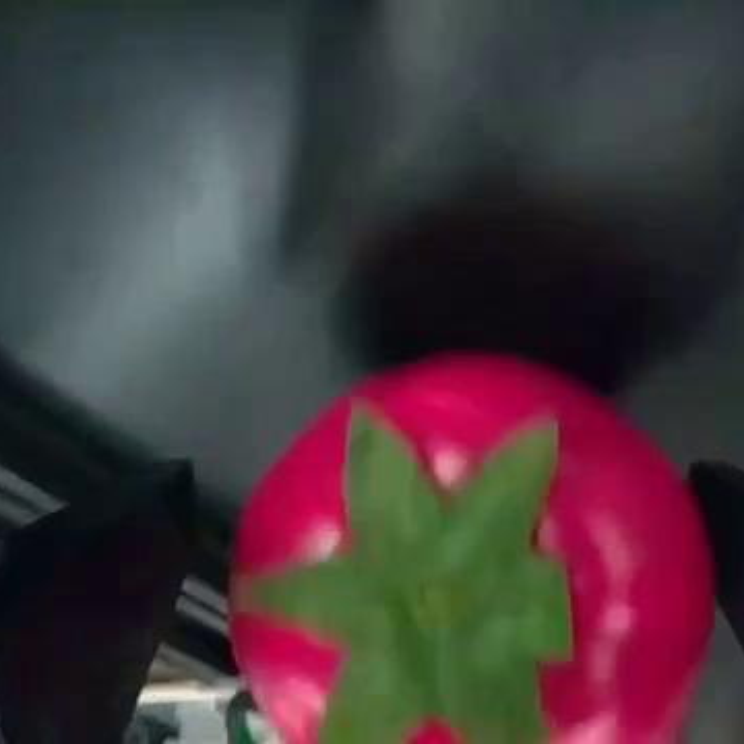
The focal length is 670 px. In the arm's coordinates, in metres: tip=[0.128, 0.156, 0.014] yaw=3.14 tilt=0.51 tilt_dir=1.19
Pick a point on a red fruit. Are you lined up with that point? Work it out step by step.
Red fruit: at (472, 556)
Spot straight below the gripper: (469, 383)
Error right in the image ≈ 0.005 m
Error up in the image ≈ 0.020 m (measured parallel to the ground, though from here the point appears below the landing spot)
Image right, in the arm's axes = (cos(yaw), sin(yaw)) = (cos(3.14), sin(3.14)) = (-1.000, 0.002)
Image up, in the arm's axes = (-sin(yaw), cos(yaw)) = (-0.002, -1.000)
Move = error right * image right + error up * image up = 0.005 * (-1.000, 0.002) + 0.020 * (-0.002, -1.000) = (-0.005, -0.020) m
Goal = tip + move = (0.128, 0.156) + (-0.005, -0.020) = (0.123, 0.136) m
Distance to move = sqrt((-0.005)^2 + (-0.020)^2) = 0.021 m
Lined up (within 0.02 m)? 0.021 >= 0.02, so no
